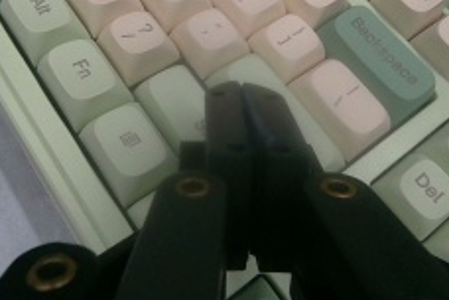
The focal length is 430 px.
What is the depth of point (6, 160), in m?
0.125
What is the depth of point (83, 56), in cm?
11.3
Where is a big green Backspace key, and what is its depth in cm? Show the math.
Pixel: (379, 64)
Opposite edges: (337, 17), (419, 108)
Apparent span = √((419 - 337)² + (108 - 17)²) = 122 px
True span ≈ 3.5 cm
Distance = focal length × true span / apparent span = 430 × 3.5 / 122 = 12.3 cm
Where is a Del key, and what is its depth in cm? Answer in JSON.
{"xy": [428, 190], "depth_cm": 11.0}
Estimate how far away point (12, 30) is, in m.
0.120
